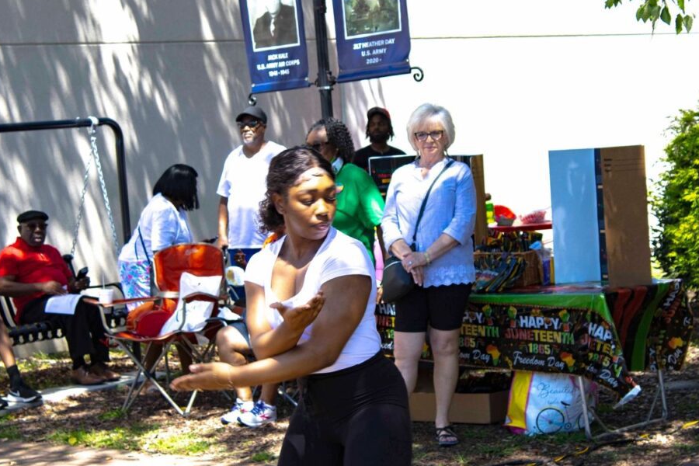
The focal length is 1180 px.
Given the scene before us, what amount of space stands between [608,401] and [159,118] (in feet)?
19.4

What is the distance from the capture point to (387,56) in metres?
9.04

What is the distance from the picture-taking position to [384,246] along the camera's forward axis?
7.19 m

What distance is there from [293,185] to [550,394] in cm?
350

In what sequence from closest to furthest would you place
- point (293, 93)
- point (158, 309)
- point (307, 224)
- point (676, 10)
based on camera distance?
point (307, 224), point (158, 309), point (293, 93), point (676, 10)

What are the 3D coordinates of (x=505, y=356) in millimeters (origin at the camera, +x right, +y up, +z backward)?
(913, -723, -6898)

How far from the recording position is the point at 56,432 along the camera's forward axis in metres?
7.61

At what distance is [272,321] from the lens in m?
3.63

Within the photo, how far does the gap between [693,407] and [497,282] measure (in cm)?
151

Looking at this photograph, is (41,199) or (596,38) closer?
(41,199)

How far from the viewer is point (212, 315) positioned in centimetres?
813

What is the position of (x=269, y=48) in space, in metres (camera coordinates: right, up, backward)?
(-0.66, 1.52, -9.75)

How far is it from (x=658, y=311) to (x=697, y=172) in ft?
12.3

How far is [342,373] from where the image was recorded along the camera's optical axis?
11.8ft

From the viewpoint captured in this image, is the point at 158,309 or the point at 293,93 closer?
the point at 158,309

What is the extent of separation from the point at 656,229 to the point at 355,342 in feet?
28.3

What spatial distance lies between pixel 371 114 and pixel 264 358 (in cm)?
579

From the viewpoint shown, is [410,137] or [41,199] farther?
[41,199]

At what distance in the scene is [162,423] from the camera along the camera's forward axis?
25.3 feet

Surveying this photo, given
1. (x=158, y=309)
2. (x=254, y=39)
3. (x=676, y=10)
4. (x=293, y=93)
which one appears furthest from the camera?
(x=676, y=10)

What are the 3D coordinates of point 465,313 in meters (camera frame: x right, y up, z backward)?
(0.70, -0.48, -7.08)

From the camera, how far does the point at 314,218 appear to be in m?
3.68

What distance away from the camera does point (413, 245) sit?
266 inches
